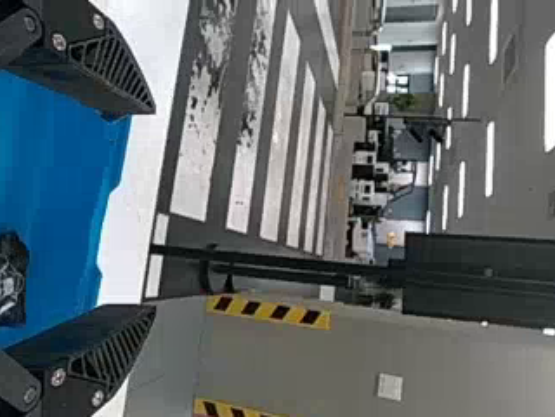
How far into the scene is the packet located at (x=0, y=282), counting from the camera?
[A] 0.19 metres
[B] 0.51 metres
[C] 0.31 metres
[C] 0.31 metres
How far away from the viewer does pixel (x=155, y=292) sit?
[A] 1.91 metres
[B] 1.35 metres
[A] 1.91 metres
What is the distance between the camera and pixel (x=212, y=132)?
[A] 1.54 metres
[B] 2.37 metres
[B] 2.37 metres
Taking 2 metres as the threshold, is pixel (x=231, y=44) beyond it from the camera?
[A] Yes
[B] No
[A] Yes
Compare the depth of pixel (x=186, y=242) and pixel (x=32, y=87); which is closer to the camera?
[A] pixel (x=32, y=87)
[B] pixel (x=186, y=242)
[A] pixel (x=32, y=87)
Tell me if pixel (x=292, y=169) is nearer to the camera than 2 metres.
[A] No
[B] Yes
[A] No
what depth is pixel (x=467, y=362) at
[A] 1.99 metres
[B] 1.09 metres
[A] 1.99 metres
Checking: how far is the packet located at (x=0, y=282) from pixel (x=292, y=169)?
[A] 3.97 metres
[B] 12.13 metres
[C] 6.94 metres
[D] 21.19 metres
[A] 3.97 metres
